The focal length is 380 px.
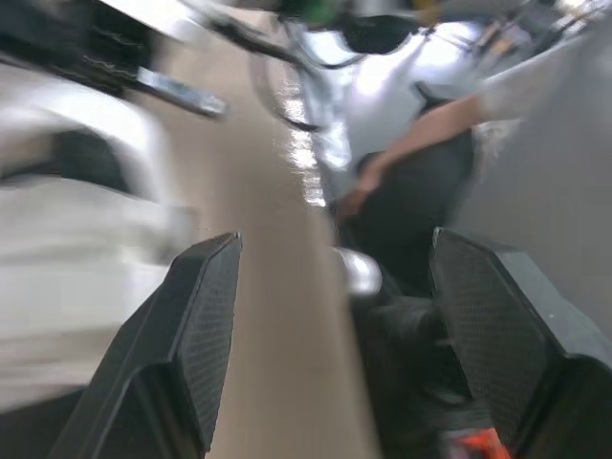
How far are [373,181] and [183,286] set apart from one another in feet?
2.835

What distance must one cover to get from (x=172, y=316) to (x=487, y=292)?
0.200ft

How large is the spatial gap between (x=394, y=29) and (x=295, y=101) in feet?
0.412

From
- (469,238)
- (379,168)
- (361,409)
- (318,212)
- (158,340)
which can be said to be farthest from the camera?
(379,168)

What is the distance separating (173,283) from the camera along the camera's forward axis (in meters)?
0.071

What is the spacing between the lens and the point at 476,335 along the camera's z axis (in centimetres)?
8.1

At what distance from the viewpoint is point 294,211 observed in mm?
303

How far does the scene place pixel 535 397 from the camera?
0.064 meters

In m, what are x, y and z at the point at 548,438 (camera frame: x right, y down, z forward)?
(0.040, 0.035, 0.063)

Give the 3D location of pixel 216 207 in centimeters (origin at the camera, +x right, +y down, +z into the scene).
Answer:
(-6.5, -1.6, 27.1)

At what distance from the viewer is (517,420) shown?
67 mm

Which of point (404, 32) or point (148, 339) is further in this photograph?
point (404, 32)

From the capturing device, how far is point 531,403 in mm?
65

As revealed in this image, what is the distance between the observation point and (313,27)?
0.301 m

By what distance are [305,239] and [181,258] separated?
213 millimetres

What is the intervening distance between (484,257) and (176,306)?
0.062 meters

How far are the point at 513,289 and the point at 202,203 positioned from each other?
0.230 m

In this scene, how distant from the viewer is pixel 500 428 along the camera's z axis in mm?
72

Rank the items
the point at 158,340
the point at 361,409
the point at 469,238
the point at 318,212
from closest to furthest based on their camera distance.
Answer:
1. the point at 158,340
2. the point at 469,238
3. the point at 361,409
4. the point at 318,212

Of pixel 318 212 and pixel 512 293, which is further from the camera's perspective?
pixel 318 212

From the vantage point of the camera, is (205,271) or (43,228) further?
(43,228)

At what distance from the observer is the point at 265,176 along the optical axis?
0.313 metres

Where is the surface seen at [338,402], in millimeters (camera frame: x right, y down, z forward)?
(19, 101, 223)
